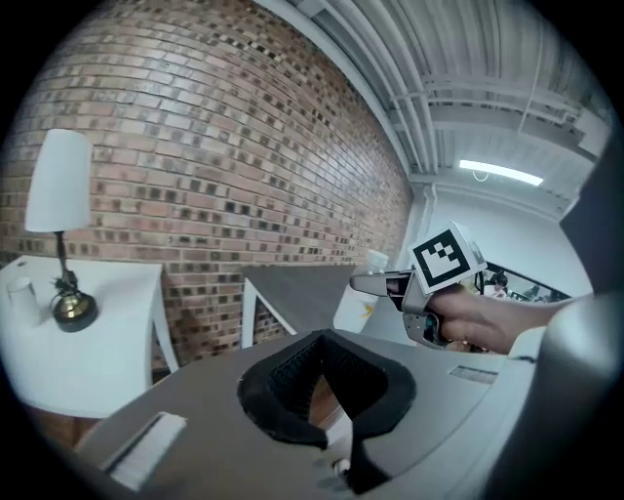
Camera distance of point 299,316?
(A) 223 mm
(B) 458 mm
(B) 458 mm

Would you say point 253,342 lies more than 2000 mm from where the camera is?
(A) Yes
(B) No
(B) No

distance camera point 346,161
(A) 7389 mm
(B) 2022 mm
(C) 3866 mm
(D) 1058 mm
(D) 1058 mm

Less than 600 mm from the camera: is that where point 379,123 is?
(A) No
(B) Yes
(A) No

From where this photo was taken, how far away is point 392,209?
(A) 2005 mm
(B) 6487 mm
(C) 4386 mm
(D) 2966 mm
(A) 2005 mm

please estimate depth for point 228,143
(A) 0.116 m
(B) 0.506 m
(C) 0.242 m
(B) 0.506 m

